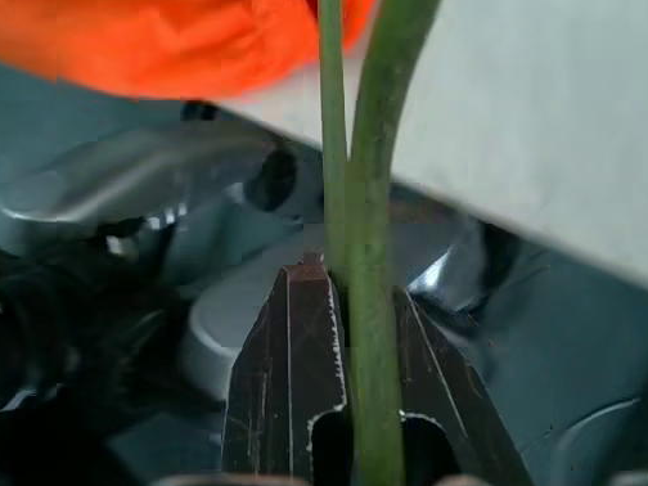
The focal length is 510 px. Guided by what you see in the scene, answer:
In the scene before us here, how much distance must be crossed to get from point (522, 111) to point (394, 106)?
0.11 m

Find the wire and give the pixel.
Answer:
(378, 193)

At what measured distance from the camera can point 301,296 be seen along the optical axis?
0.243 ft

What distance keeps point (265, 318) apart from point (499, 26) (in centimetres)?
14.4

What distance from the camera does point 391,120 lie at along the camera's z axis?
7.1 centimetres

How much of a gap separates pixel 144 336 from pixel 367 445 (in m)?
0.31

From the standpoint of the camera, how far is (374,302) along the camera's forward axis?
0.233ft

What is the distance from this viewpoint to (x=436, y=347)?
0.229ft

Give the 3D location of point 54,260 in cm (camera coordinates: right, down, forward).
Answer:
(-19.9, 1.3, 36.5)

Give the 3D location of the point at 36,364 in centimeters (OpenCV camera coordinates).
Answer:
(-17.2, 7.3, 29.4)

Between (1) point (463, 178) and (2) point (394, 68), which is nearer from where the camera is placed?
(2) point (394, 68)

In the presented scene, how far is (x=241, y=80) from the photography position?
0.656 feet

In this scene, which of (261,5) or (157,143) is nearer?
(261,5)

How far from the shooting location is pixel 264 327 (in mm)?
71

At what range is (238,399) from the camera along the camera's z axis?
0.06 m

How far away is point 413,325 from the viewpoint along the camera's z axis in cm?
7.1

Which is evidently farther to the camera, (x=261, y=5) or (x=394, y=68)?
(x=261, y=5)

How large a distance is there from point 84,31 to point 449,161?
0.539ft
